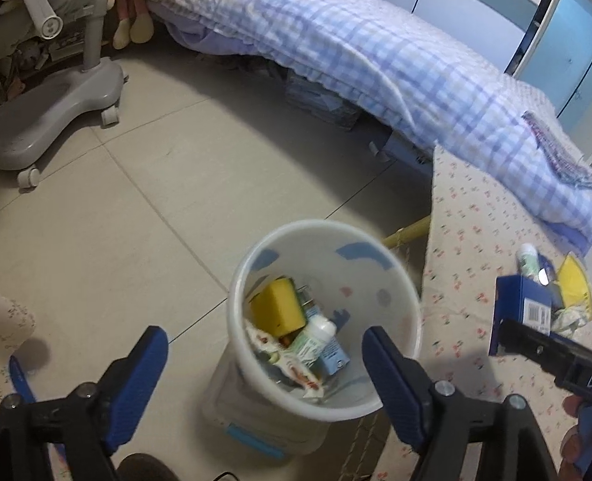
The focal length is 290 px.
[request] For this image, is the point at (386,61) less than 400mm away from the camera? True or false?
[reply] False.
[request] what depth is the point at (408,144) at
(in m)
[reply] 0.894m.
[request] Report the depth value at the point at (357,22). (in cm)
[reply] 53.1cm.
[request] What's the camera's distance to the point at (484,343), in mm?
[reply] 248mm.
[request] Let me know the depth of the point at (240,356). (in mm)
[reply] 194mm.
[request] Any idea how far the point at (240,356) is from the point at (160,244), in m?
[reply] 0.435m.
